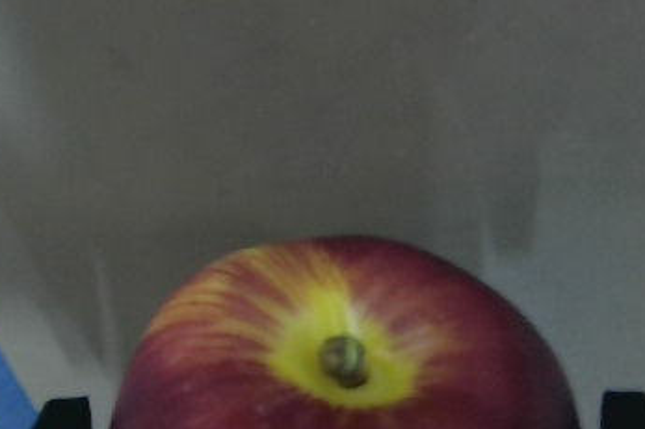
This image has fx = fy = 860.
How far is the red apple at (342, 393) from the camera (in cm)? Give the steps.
Physical span ≈ 7.3 cm
Edge pixels: (119, 393), (569, 393)
Apparent span = 569 − 119 = 450 px
Distance from the camera = focal length × physical span / apparent span = 860 × 7.3 / 450 = 14.0 cm
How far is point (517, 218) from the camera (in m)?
0.17
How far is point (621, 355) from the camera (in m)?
0.18
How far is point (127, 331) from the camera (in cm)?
17.5
